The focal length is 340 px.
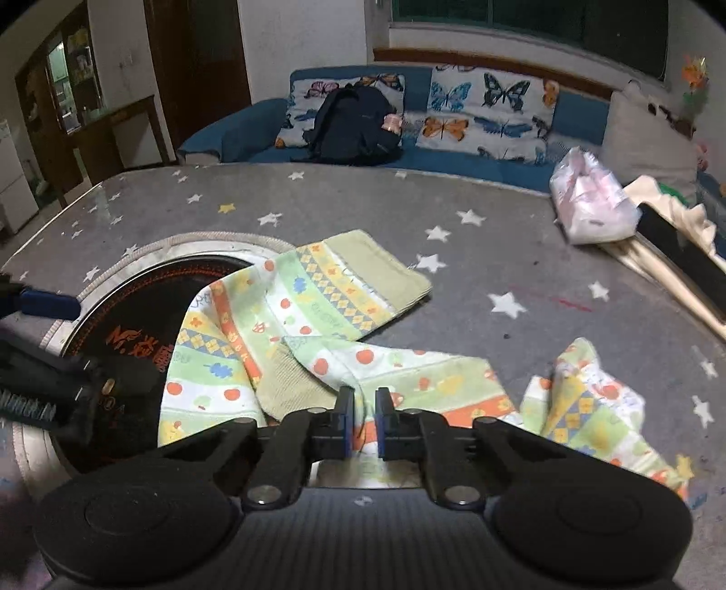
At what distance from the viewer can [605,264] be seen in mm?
268

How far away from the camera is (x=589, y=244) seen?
0.29m

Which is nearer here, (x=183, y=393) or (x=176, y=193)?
(x=183, y=393)

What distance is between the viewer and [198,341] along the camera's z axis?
0.599 feet

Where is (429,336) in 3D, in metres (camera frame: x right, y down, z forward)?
(0.044, 0.015, 0.219)

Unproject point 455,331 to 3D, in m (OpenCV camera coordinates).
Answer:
(0.063, 0.011, 0.221)

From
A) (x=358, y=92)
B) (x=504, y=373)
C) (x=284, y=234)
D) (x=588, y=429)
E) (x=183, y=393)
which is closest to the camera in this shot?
(x=588, y=429)

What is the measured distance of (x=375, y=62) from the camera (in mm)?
1547

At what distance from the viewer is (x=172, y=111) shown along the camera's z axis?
1966mm

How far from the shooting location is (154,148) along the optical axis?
2202mm

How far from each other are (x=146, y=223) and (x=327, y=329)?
330 millimetres

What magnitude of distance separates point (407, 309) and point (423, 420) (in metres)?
0.14

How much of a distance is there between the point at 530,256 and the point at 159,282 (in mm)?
352

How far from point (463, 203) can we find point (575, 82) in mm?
1793

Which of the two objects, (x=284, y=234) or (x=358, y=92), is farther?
(x=358, y=92)

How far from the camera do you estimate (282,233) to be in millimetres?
319

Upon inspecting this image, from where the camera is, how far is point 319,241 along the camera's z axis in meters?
0.30

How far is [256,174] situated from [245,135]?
1128 millimetres

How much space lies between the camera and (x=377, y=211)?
1.105 ft

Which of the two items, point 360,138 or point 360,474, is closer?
point 360,474

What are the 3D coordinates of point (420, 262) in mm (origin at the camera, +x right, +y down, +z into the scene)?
(48, -43, 274)

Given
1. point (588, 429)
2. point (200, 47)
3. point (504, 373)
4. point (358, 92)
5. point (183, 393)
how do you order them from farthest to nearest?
1. point (200, 47)
2. point (358, 92)
3. point (504, 373)
4. point (183, 393)
5. point (588, 429)

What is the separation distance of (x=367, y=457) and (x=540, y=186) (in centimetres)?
131.4
